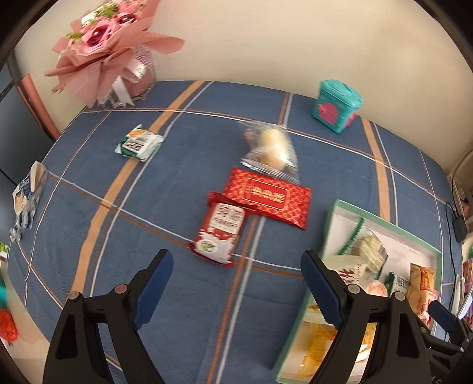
how long is the red milk-candy pack at x=281, y=200 actually, not in the image
=> about 11.3 centimeters
How much is the distance from the red milk-candy pack at x=281, y=200 to the green-rimmed white box at x=343, y=212?
=> about 9.1 centimeters
Identify the one closer to the camera: the teal toy box at x=337, y=103 or the green-rimmed white box at x=343, y=212.
=> the green-rimmed white box
